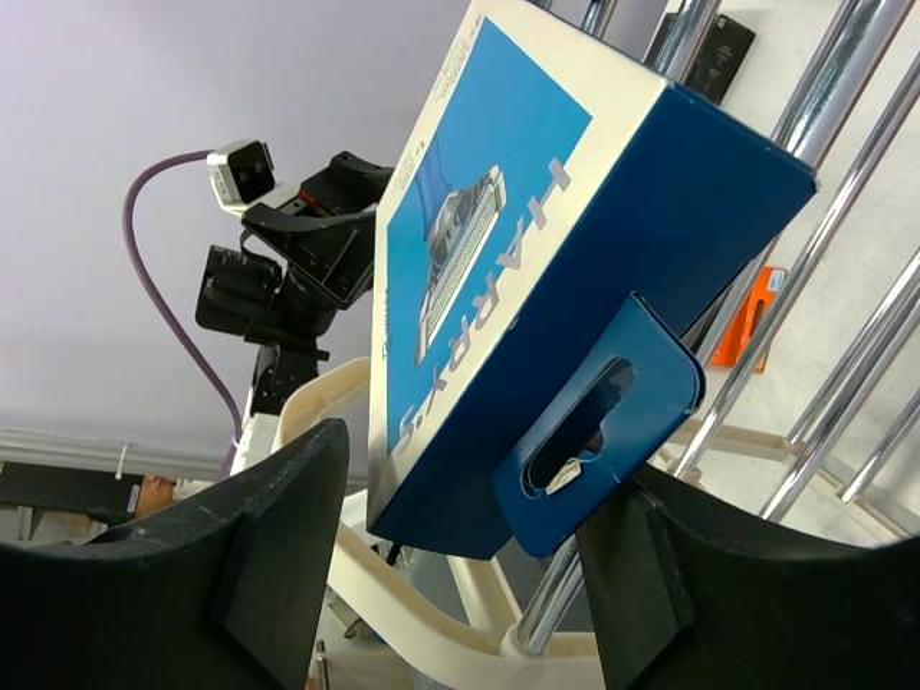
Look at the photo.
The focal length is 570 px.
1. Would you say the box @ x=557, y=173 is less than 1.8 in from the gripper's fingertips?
No.
